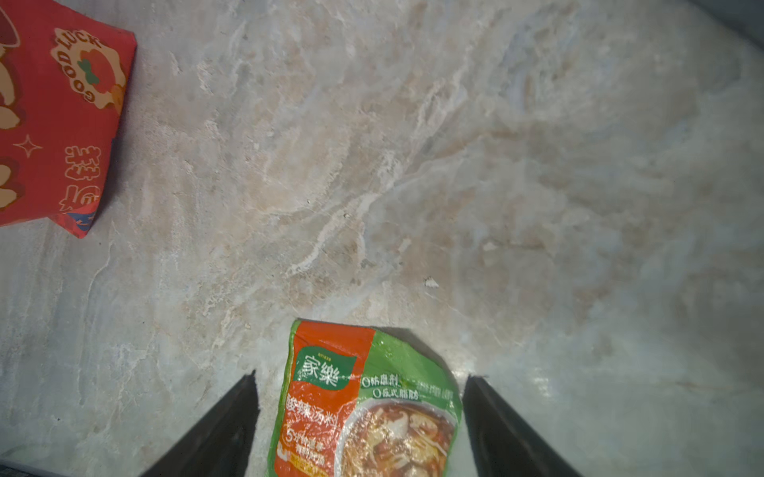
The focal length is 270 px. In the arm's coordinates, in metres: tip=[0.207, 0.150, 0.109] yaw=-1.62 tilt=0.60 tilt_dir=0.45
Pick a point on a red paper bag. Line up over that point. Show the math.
Red paper bag: pixel (65, 55)
Going straight down, the gripper lands at: (402, 323)
Gap right in the image ≈ -0.256 m
Gap up in the image ≈ 0.193 m
Image right, in the arm's axes = (cos(yaw), sin(yaw)) = (cos(-1.62), sin(-1.62)) = (-0.049, -0.999)
Image up, in the arm's axes = (-sin(yaw), cos(yaw)) = (0.999, -0.049)
Move = gap right × image right + gap up × image up = -0.256 × (-0.049, -0.999) + 0.193 × (0.999, -0.049) = (0.205, 0.246) m
Goal = tip + move = (0.207, 0.150) + (0.205, 0.246) = (0.412, 0.396) m
Distance to move = √(0.205² + 0.246²) = 0.320 m
Lined up already (within 0.02 m)? 0.320 ≥ 0.02, so no
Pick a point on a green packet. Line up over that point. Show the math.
Green packet: pixel (370, 404)
Going straight down, the gripper lands at: (402, 323)
Gap right in the image ≈ -0.021 m
Gap up in the image ≈ -0.050 m
Image right, in the arm's axes = (cos(yaw), sin(yaw)) = (cos(-1.62), sin(-1.62)) = (-0.049, -0.999)
Image up, in the arm's axes = (-sin(yaw), cos(yaw)) = (0.999, -0.049)
Move = gap right × image right + gap up × image up = -0.021 × (-0.049, -0.999) + (-0.050) × (0.999, -0.049) = (-0.049, 0.023) m
Goal = tip + move = (0.207, 0.150) + (-0.049, 0.023) = (0.158, 0.173) m
Distance to move = √((-0.049)² + 0.023²) = 0.054 m
Lined up already (within 0.02 m)? 0.054 ≥ 0.02, so no
